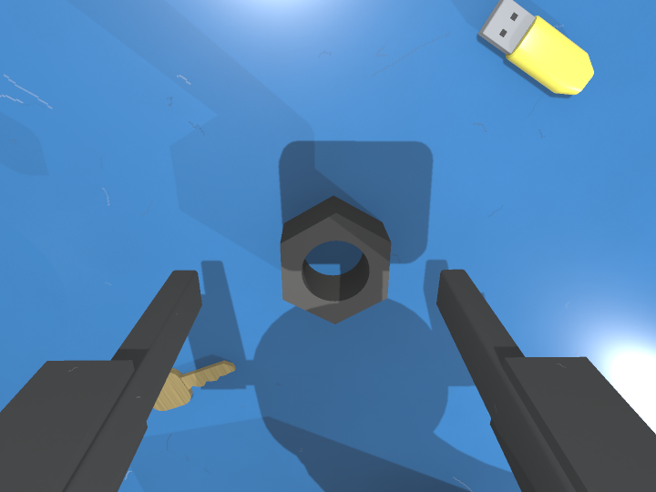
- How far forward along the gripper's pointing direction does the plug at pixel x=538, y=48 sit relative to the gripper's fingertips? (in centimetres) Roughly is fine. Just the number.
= 2
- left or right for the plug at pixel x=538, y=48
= right
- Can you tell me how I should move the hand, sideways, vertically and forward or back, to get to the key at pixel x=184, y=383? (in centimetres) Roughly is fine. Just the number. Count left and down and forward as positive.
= +6, +6, +2
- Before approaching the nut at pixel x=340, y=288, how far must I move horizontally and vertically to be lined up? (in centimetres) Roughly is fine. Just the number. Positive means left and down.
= -1, +1
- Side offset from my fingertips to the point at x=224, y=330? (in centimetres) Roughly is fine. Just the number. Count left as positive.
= +4
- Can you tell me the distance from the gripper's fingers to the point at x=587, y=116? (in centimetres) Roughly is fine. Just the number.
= 11
